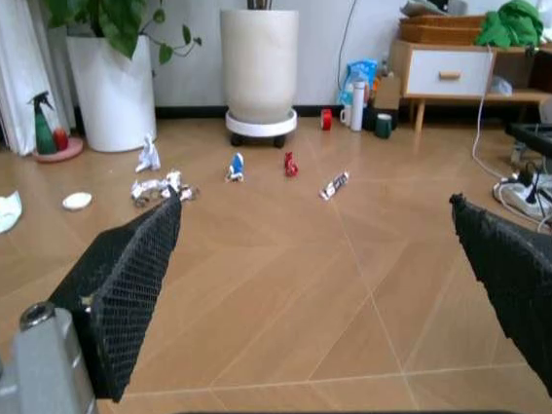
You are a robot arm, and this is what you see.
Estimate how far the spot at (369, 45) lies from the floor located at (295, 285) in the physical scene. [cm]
Estimated: 151.6 centimetres.

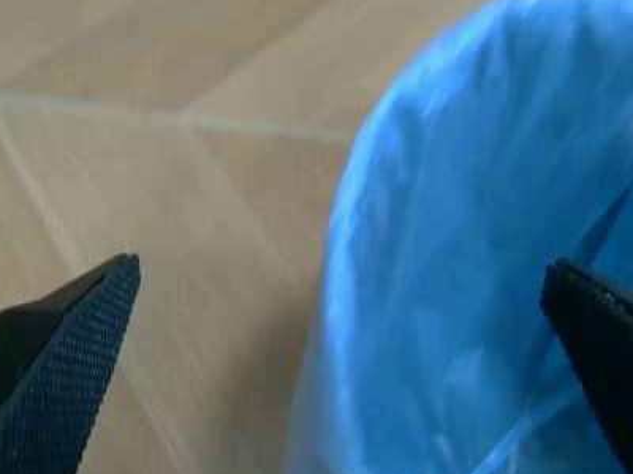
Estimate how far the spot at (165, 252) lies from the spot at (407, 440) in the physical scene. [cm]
Estimated: 22.1 centimetres.

